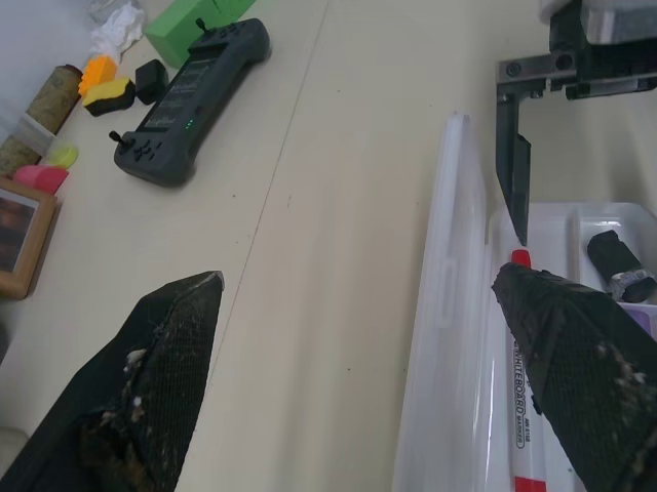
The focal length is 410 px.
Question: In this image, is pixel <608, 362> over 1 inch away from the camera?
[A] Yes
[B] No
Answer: A

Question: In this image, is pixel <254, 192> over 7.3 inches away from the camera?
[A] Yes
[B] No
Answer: A

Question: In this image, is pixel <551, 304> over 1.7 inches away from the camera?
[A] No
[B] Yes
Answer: B

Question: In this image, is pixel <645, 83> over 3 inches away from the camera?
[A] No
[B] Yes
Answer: B

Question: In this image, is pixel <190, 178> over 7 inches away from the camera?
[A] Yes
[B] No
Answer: A

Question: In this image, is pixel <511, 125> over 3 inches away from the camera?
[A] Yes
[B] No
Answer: A

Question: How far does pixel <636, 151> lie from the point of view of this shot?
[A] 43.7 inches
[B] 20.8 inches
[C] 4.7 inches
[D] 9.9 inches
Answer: D

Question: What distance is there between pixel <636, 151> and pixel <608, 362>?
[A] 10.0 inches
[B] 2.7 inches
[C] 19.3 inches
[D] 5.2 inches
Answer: A

